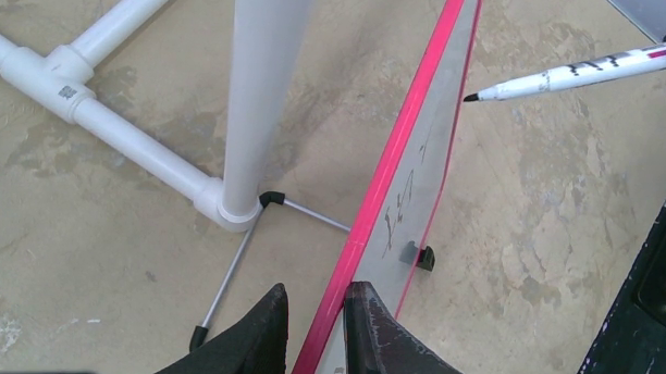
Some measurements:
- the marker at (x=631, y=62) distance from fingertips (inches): 5.9
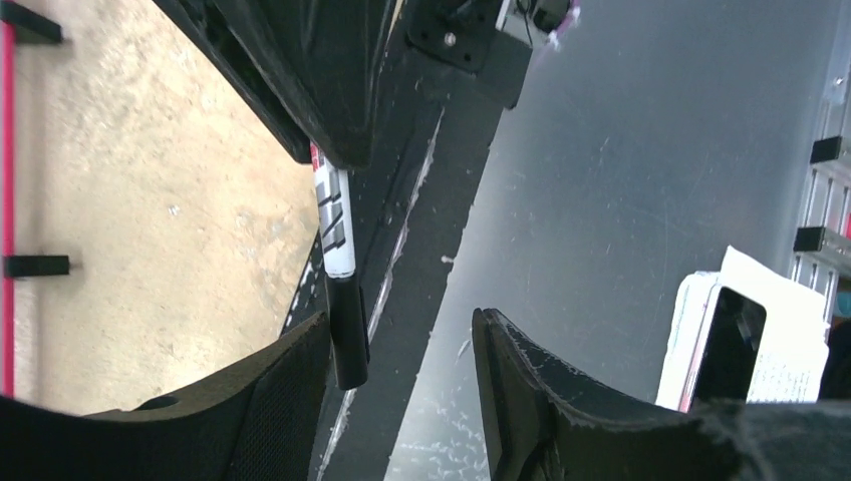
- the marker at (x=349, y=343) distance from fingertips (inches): 0.9
